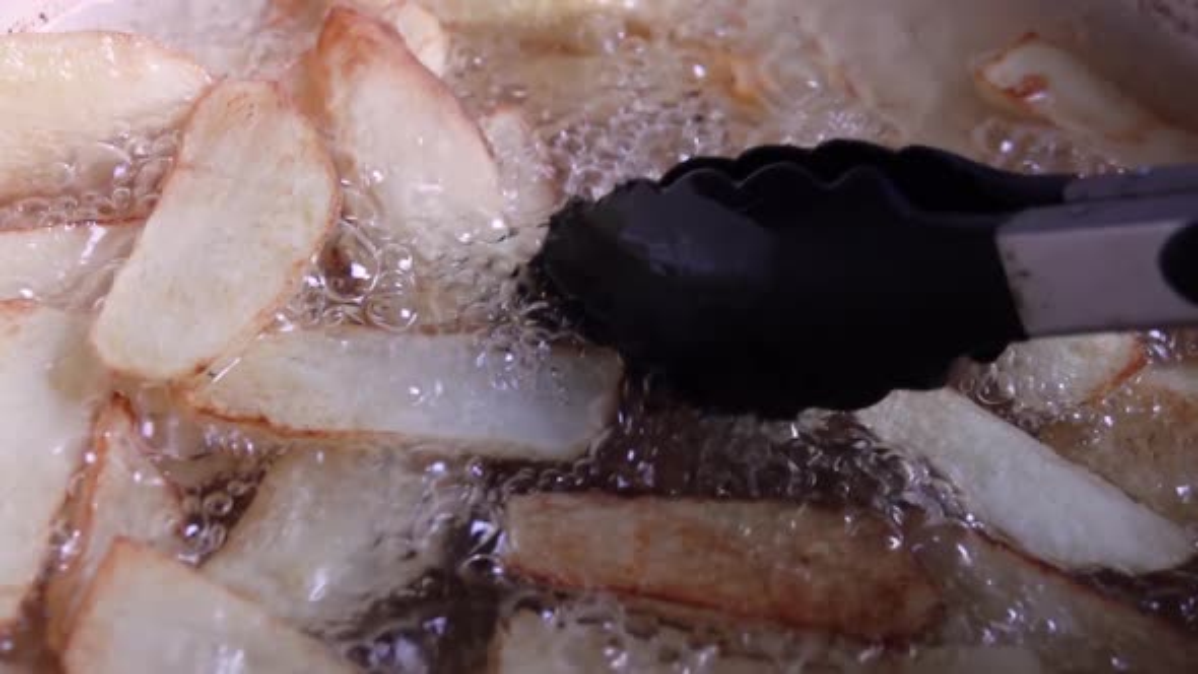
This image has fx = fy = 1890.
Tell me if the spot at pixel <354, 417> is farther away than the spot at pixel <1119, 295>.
yes
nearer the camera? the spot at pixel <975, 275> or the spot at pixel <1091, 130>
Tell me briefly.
Going with the spot at pixel <975, 275>.
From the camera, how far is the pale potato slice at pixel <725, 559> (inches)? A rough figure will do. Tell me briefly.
Somewhere near 12 in.
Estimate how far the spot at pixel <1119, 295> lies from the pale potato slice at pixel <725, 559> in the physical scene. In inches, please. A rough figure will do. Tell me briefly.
roughly 3 in
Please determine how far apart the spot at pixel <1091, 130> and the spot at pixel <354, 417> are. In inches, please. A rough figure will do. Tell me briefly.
7 in
